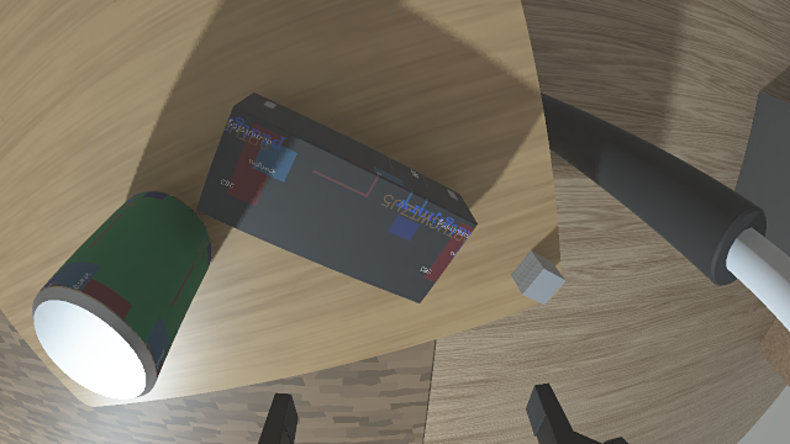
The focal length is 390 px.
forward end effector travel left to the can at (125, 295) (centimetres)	2.8
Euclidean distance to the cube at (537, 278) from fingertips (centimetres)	14.8
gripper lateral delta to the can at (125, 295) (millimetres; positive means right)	-126
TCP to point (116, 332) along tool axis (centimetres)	1.2
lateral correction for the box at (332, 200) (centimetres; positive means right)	-3.5
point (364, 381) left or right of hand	left
